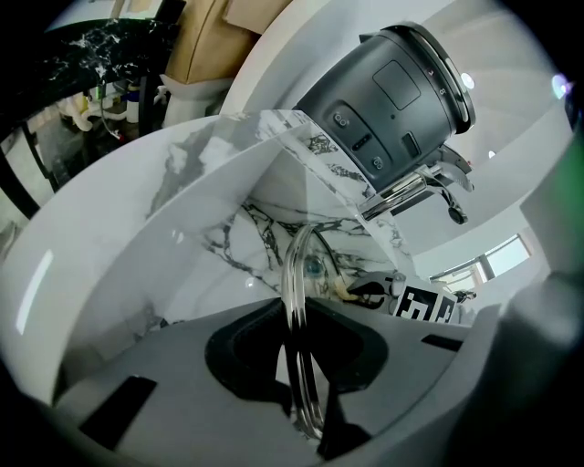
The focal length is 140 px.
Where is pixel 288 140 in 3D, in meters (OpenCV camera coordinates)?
(-0.002, -0.124, 0.168)

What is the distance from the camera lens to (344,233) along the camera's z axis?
263 millimetres

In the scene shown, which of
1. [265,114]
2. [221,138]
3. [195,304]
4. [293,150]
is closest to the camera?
[221,138]

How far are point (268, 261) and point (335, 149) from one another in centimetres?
24.1

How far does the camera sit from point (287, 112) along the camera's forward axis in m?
0.141

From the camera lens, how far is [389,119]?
36.1 centimetres

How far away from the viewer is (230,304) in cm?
16.8

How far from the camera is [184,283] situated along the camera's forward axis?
14.4 cm

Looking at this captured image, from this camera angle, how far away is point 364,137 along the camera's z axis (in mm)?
436

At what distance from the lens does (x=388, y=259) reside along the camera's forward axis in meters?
0.282

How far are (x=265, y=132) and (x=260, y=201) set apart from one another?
190 millimetres

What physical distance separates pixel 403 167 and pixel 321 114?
418 mm

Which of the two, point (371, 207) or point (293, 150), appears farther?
point (371, 207)

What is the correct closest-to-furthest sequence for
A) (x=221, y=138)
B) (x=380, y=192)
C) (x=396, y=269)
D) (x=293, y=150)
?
(x=221, y=138) → (x=293, y=150) → (x=380, y=192) → (x=396, y=269)

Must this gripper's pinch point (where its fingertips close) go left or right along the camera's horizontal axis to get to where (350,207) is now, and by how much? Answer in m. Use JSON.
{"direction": "right", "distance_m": 0.102}

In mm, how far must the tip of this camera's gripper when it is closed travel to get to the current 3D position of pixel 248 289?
114

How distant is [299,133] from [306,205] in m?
0.132

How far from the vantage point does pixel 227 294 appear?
0.567 ft

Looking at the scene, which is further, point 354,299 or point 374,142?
point 374,142

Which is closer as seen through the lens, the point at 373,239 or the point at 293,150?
the point at 293,150

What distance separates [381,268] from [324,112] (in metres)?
0.571

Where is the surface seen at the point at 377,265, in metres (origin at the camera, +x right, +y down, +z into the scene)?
(0.220, 0.086, 0.309)

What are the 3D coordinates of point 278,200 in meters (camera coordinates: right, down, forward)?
(-0.021, -0.059, 0.251)

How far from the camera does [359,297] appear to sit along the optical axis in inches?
10.03

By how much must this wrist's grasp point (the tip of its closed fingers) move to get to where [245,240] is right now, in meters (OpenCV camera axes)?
(-0.085, -0.039, 0.119)

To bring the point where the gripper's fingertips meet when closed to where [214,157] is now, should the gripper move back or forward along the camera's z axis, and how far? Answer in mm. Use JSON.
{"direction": "back", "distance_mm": 65}

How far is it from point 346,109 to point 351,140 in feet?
0.385
